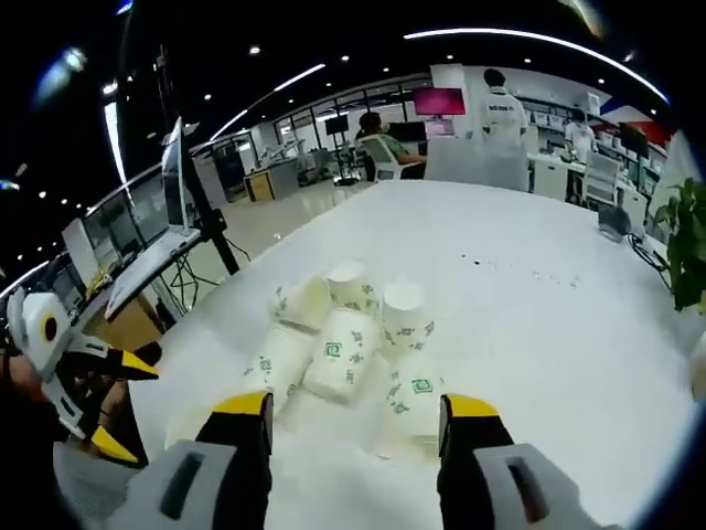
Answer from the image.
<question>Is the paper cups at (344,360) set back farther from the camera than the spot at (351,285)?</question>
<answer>no</answer>
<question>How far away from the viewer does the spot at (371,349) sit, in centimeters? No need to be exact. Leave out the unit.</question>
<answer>24</answer>
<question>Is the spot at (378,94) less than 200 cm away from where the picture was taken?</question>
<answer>no</answer>
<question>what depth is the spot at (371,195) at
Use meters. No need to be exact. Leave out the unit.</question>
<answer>0.83</answer>
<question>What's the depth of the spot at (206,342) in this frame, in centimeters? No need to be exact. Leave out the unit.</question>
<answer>35</answer>
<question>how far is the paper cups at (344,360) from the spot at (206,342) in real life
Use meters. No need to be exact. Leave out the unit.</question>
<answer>0.29</answer>
